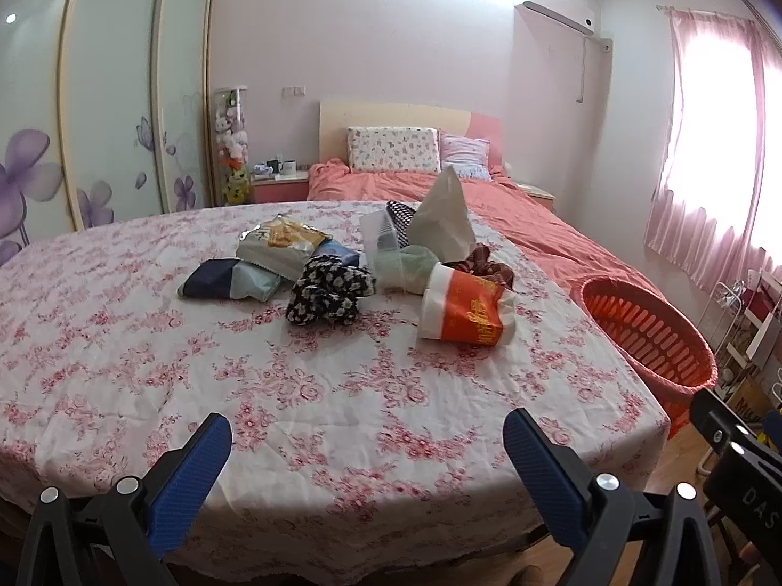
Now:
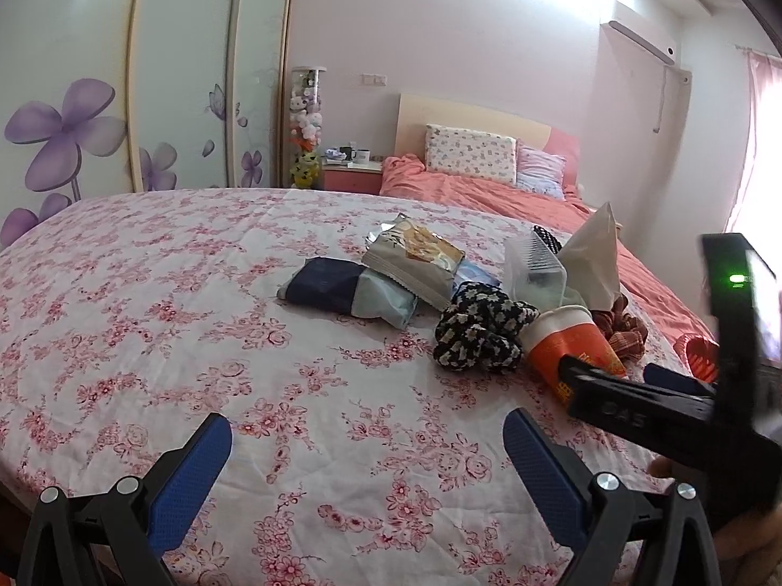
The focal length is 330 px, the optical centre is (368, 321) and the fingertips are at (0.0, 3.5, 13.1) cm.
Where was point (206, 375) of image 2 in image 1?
[126, 354]
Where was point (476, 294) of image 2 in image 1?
[316, 264]
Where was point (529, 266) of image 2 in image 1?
[378, 236]
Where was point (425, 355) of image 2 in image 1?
[282, 318]
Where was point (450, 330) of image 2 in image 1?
[294, 294]
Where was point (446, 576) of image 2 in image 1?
[275, 471]
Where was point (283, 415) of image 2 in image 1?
[173, 370]
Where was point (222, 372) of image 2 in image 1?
[137, 350]
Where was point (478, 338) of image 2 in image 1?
[311, 295]
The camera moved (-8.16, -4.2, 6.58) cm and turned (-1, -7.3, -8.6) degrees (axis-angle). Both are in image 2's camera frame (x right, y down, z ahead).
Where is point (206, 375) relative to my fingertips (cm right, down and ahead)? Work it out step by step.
Match in image 1: (126, 354)
Lens distortion: too large to triangulate
Estimated depth ≈ 20.3 cm
Right of the camera ≈ -11.1 cm
Down from the camera ≈ 3.7 cm
Offset = (right, down, depth) - fingertips = (-11.1, 3.7, 20.3) - (0.0, 3.5, 13.1) = (-11.1, 0.2, 7.2) cm
Would closing now pinch that exact spot? no
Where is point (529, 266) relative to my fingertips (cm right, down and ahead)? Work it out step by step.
Match in image 1: (378, 236)
Lens distortion: too large to triangulate
Estimated depth ≈ 27.7 cm
Right of the camera ≈ 14.9 cm
Down from the camera ≈ -5.1 cm
Offset = (right, down, depth) - fingertips = (14.9, -5.1, 27.7) - (0.0, 3.5, 13.1) = (14.9, -8.6, 14.6) cm
Would closing now pinch that exact spot? no
